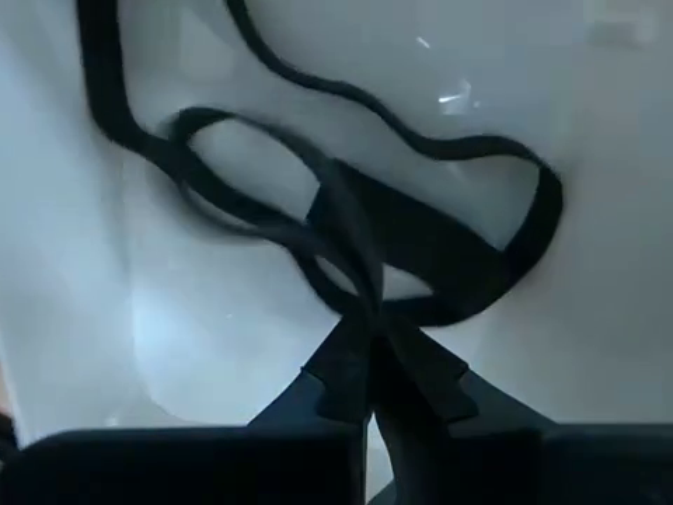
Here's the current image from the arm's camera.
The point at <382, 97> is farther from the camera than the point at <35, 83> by 2.7 cm.
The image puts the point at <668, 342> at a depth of 14.2 cm.
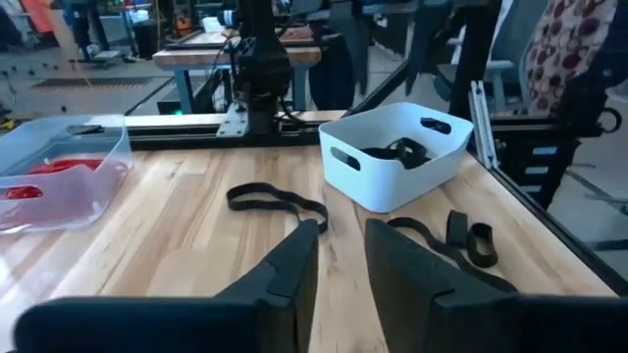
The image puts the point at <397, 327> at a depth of 7.6 cm.
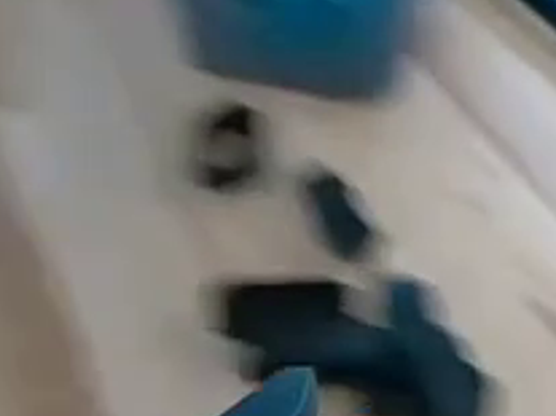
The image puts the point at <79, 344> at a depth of 36.6 cm.
